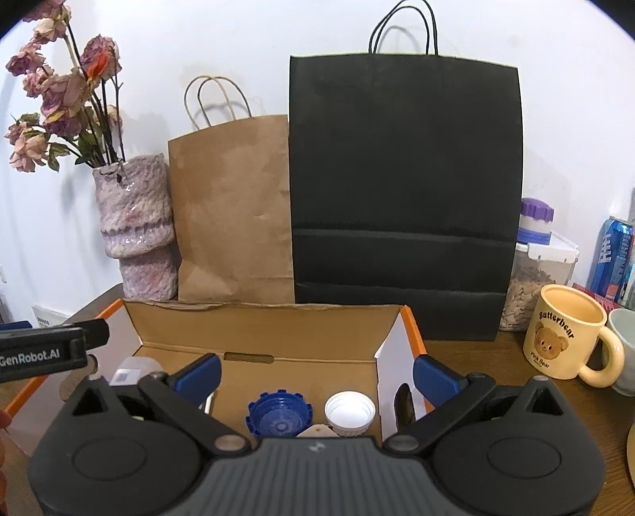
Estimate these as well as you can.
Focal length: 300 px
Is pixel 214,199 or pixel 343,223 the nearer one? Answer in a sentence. The closer one is pixel 343,223.
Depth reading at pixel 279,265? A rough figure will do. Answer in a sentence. The depth is 383 millimetres.
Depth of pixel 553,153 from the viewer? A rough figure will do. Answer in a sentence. That's 303 millimetres.
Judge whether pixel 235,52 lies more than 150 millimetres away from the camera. Yes.
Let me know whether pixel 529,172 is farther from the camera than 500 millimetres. No.
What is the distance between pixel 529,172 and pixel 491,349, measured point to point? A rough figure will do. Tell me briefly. approx 266 millimetres
